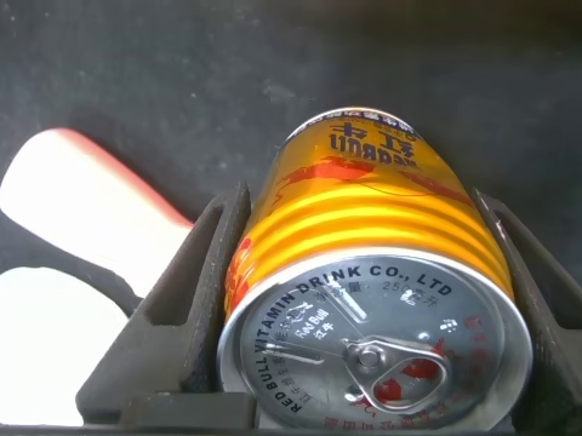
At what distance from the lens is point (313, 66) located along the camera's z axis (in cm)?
17.3

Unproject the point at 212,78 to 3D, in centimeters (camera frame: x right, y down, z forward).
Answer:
(-3.5, -6.4, 18.3)

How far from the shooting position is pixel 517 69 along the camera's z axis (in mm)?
159

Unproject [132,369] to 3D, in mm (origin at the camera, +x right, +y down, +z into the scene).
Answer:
(-29, 28, 76)

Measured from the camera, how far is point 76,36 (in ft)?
0.61

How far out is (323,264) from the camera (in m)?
0.08

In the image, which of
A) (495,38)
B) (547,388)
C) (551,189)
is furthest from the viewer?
(551,189)

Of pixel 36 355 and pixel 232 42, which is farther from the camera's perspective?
pixel 36 355

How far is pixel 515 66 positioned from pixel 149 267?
19.3 cm

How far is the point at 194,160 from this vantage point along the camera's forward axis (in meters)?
0.20

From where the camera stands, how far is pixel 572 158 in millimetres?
170

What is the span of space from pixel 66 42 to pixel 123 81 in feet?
0.10

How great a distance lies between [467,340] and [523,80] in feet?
0.43

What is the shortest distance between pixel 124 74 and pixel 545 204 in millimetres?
209

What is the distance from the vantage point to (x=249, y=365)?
0.293ft

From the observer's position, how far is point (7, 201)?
0.20 m

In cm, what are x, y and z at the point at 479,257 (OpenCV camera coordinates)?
(4.0, 0.8, 7.9)

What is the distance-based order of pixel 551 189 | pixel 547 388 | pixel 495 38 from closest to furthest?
pixel 547 388 < pixel 495 38 < pixel 551 189

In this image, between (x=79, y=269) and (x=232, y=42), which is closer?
(x=232, y=42)

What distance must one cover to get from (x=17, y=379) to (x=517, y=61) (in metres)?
0.32

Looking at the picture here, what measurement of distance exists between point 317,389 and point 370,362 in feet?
0.05

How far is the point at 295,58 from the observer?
0.17 metres

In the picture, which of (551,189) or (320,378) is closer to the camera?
(320,378)
